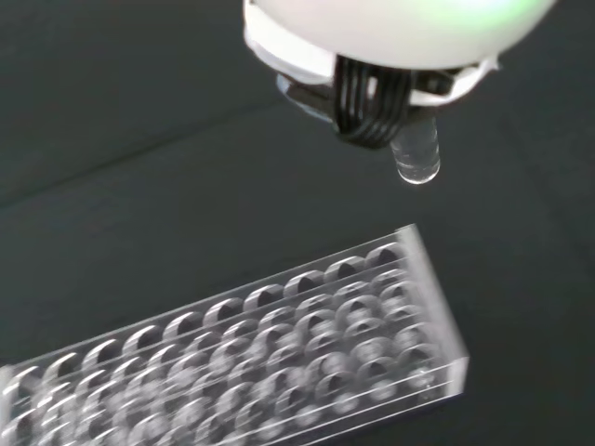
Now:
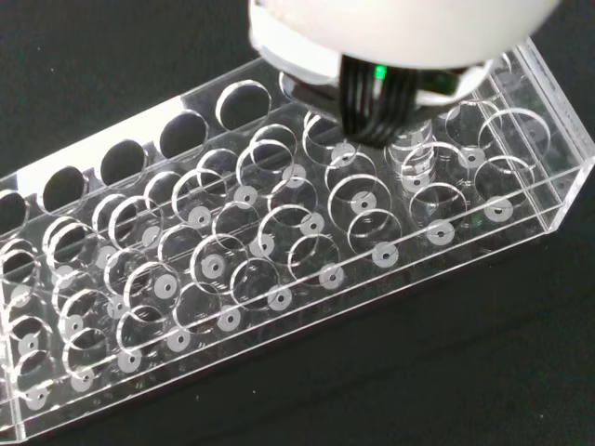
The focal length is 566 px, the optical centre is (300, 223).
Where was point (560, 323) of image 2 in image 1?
out of view
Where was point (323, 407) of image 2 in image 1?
out of view
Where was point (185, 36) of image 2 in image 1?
[219, 236]
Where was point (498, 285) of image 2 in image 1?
[417, 431]
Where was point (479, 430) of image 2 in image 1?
out of view
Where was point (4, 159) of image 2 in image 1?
[79, 312]
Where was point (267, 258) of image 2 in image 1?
[264, 400]
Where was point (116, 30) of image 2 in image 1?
[171, 226]
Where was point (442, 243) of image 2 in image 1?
[382, 399]
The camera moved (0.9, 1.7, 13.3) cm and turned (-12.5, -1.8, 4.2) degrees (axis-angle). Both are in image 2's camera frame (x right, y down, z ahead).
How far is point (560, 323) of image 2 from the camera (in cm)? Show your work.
In image 1: out of view, so can't triangulate
Depth by eye ≈ 21.6 cm
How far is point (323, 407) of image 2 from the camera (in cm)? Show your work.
In image 1: out of view, so can't triangulate
Depth by eye ≈ 22.9 cm
